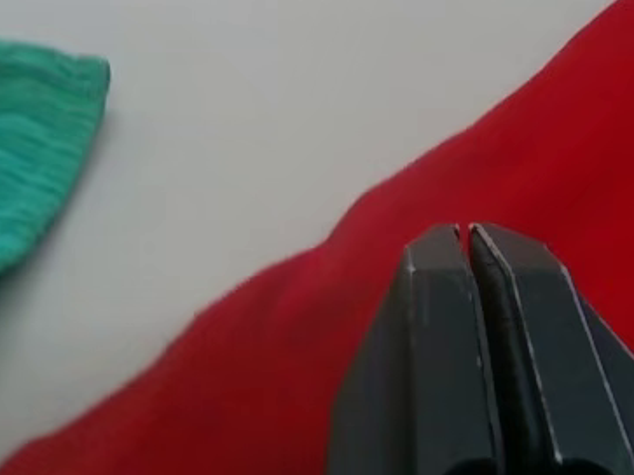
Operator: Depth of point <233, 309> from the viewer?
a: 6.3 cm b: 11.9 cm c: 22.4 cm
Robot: b
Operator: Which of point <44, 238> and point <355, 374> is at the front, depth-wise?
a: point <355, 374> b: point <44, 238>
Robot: a
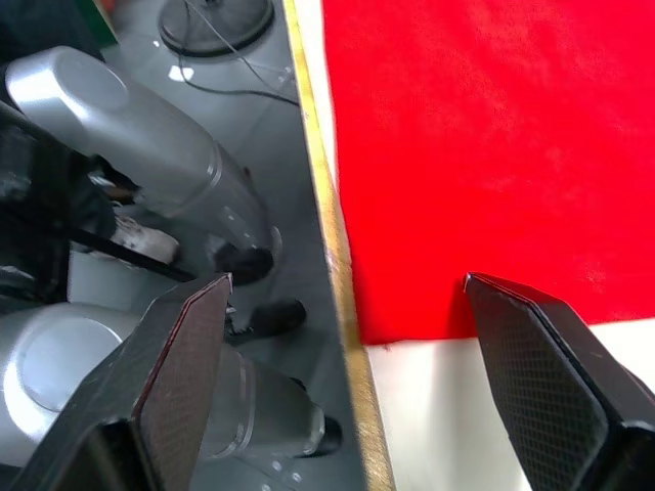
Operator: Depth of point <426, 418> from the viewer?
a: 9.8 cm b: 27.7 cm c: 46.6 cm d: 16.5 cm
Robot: a
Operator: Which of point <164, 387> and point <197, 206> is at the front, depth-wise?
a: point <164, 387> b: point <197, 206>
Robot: a
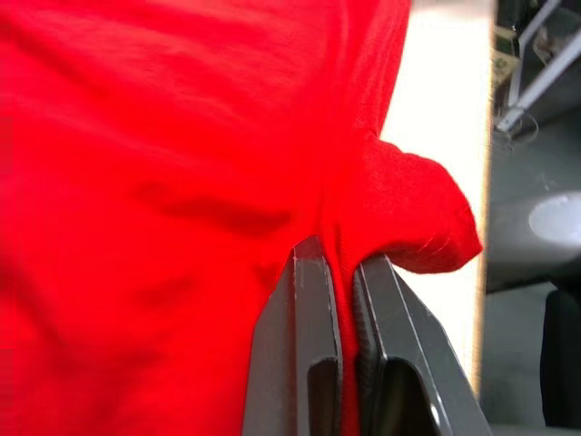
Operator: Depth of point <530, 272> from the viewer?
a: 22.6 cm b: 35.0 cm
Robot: b
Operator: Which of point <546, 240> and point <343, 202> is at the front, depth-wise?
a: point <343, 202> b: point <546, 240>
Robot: a
